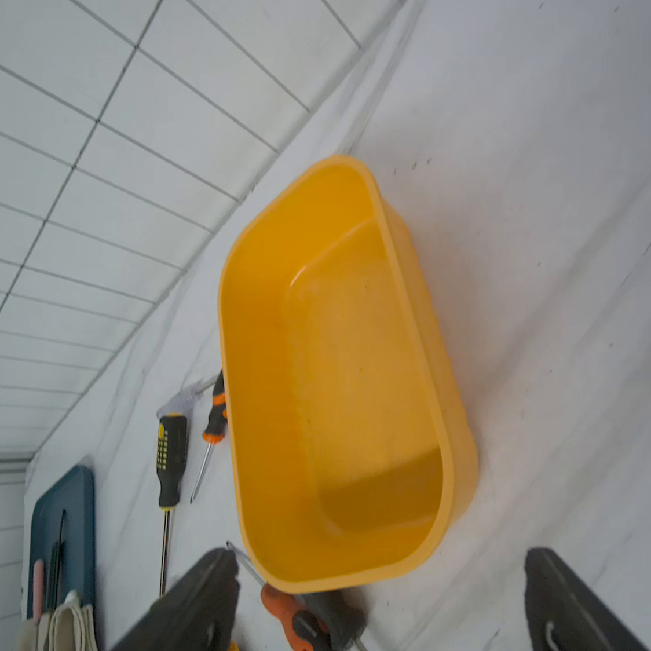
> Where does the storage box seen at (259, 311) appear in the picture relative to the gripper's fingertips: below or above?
Above.
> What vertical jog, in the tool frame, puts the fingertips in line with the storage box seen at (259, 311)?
Down by 3.6 centimeters.
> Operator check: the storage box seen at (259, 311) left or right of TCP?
Left.
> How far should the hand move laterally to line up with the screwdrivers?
Left by 22.3 centimeters.
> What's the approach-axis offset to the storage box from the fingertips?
25.2 centimeters.
